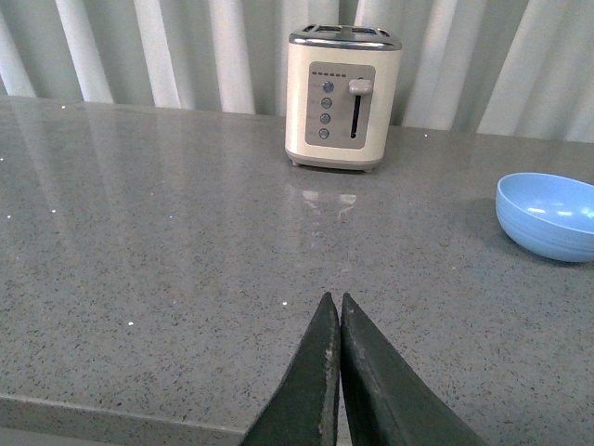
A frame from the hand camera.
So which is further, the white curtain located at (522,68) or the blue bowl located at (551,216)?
the white curtain

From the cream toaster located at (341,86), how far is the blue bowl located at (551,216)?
298 millimeters

